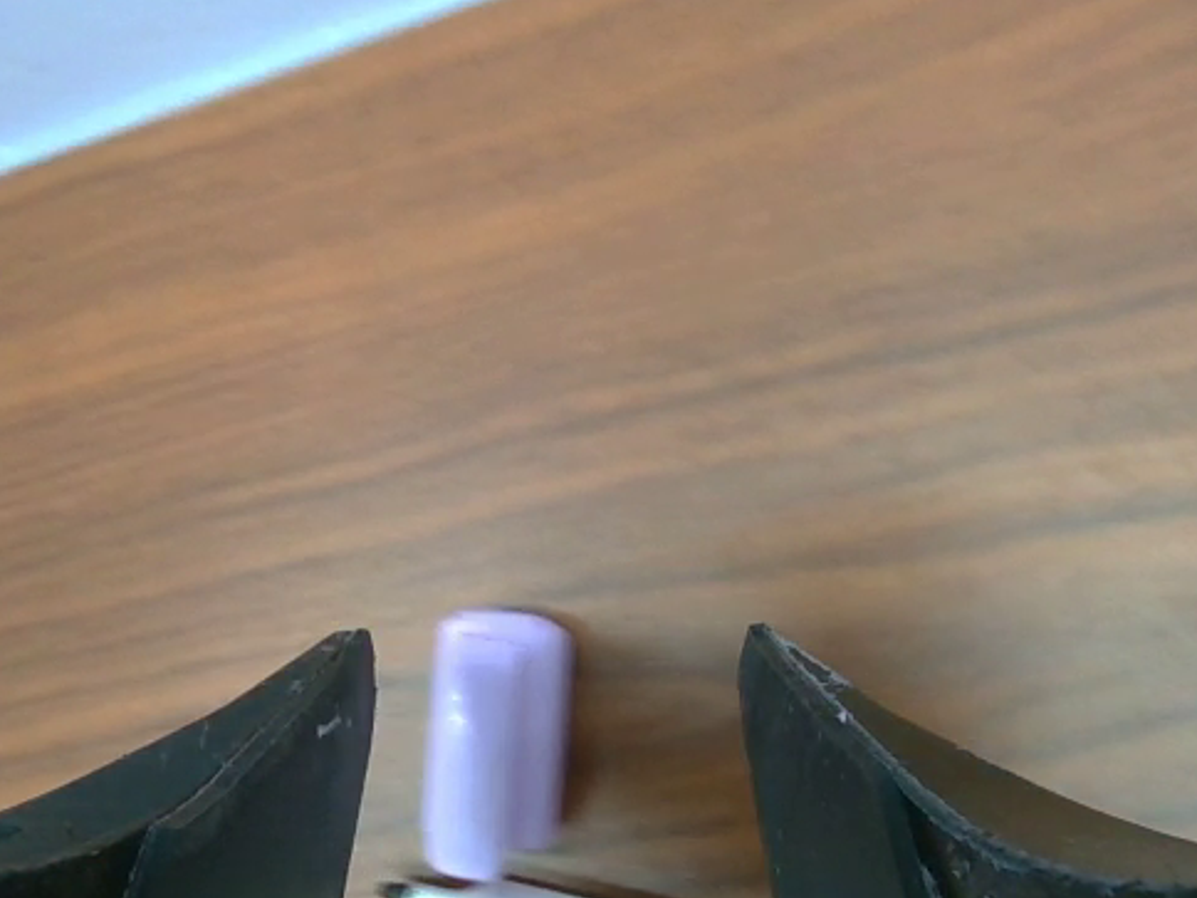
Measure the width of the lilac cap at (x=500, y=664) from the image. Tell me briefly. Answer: Looks like 0.024 meters.
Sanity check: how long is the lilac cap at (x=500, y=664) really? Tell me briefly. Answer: Roughly 0.045 meters.
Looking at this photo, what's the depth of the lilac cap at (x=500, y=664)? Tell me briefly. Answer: That's 0.165 meters.
